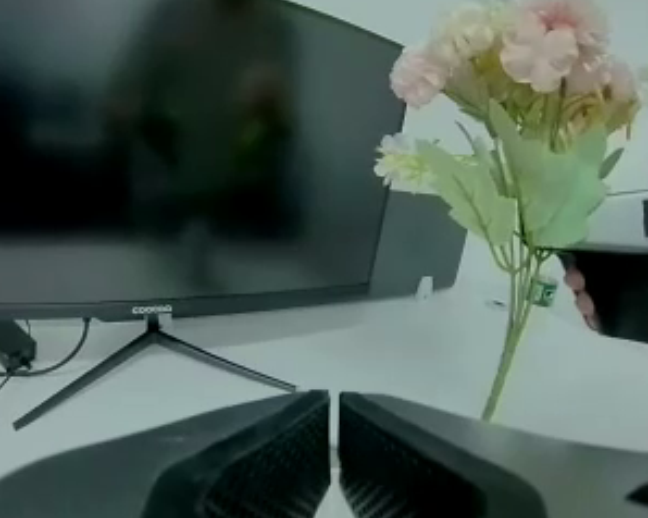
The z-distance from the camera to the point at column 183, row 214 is 0.330 m.
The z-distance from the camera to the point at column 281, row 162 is 0.360 m.
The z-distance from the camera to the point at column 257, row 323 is 0.555 m.
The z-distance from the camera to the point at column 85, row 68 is 0.230 m.
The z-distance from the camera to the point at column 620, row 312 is 0.160 m.
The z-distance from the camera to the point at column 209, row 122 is 0.306 m.
